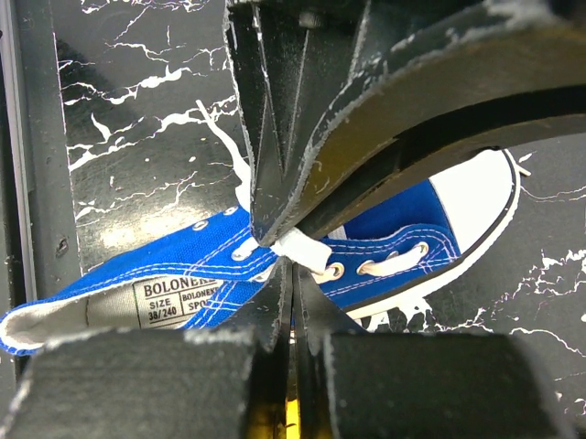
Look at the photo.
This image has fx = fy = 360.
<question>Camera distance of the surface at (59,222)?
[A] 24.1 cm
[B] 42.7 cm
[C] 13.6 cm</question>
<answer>A</answer>
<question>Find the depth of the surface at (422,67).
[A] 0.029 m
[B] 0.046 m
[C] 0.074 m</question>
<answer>B</answer>
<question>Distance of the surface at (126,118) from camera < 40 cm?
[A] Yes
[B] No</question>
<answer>A</answer>
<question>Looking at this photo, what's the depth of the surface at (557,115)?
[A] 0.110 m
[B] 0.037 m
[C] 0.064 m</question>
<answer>C</answer>
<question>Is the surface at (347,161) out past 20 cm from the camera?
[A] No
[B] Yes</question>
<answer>A</answer>
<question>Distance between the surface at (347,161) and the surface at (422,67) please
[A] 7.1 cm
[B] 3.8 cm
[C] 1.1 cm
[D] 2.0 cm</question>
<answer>B</answer>
